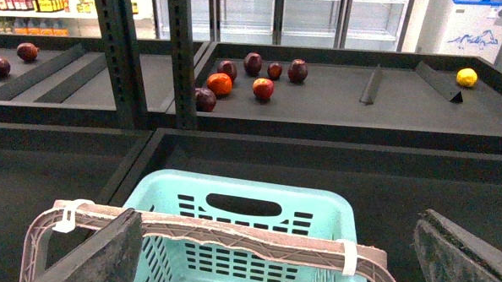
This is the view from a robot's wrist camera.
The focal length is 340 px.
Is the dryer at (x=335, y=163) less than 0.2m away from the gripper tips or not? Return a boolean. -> I can't see the dryer here.
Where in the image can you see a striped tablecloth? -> No striped tablecloth in view, so I can't say.
